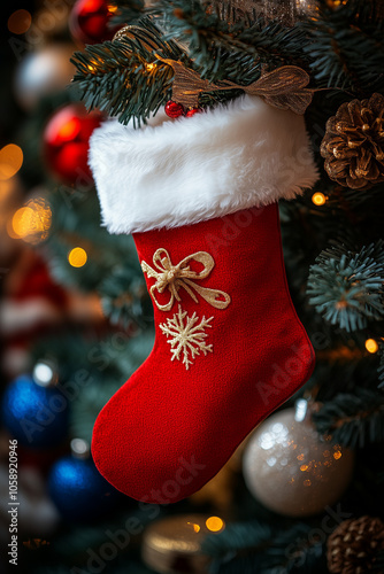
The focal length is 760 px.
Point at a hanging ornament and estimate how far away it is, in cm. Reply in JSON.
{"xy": [294, 465], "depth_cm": 53.7}
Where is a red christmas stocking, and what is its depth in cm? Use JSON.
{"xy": [201, 289], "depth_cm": 49.2}
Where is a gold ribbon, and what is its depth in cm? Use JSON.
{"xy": [265, 86], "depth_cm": 44.3}
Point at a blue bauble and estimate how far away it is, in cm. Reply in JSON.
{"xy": [81, 489], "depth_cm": 63.1}
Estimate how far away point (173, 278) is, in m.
0.49
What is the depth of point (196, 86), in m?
0.44
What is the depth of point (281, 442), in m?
0.55
